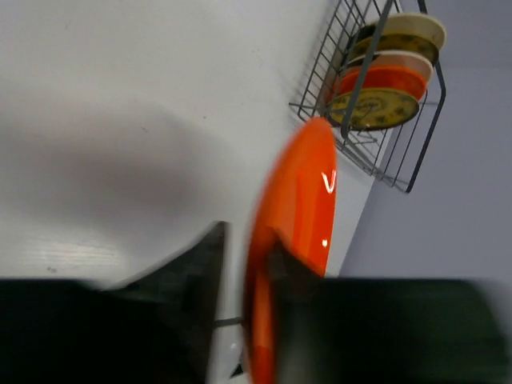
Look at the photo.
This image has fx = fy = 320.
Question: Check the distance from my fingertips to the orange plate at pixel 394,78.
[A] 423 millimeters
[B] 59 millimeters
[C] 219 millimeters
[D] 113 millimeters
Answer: A

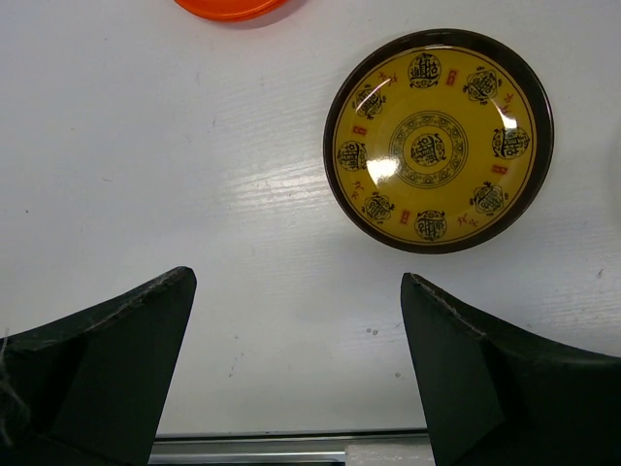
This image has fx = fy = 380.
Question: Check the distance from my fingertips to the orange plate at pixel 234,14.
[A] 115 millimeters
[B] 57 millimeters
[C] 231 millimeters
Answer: C

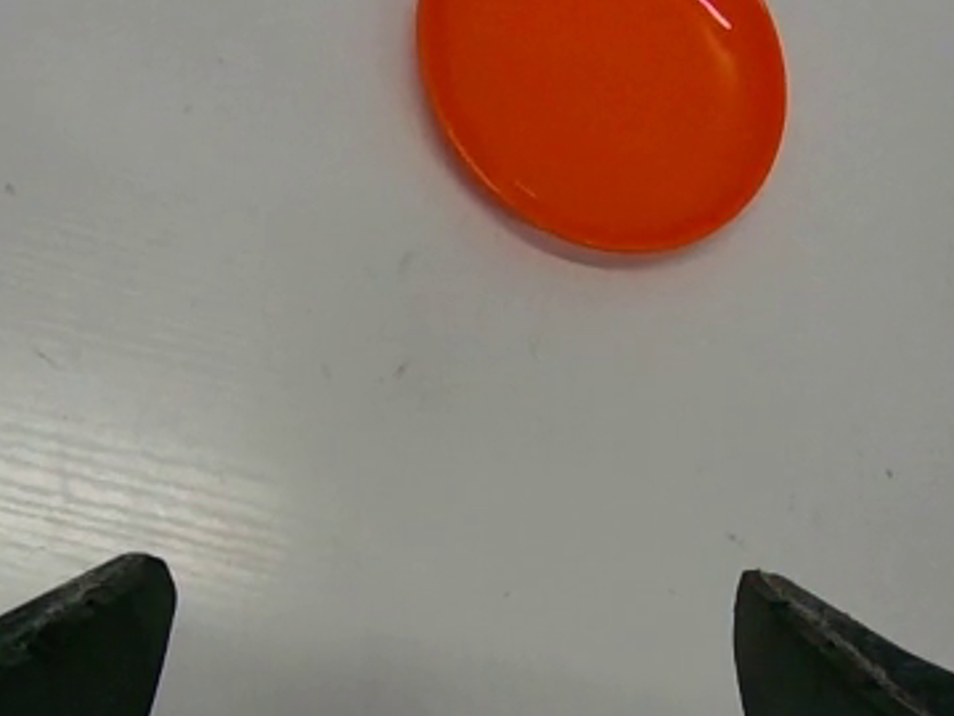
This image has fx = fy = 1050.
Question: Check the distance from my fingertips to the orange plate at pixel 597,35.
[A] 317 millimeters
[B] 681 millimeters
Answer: A

